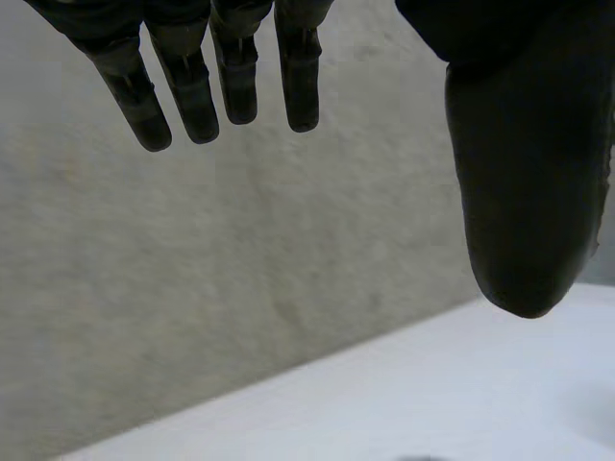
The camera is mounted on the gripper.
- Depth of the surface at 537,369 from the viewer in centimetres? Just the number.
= 52.8
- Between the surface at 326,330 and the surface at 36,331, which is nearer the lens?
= surface at 36,331
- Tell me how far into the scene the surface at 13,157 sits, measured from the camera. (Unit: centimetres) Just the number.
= 53.0
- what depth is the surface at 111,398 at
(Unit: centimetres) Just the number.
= 56.9
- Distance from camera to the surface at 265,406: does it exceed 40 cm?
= Yes
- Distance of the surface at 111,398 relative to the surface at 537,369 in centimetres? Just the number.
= 62.7
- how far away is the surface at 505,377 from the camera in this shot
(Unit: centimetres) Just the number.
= 52.0
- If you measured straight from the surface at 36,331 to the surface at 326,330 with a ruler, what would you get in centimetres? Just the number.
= 45.8
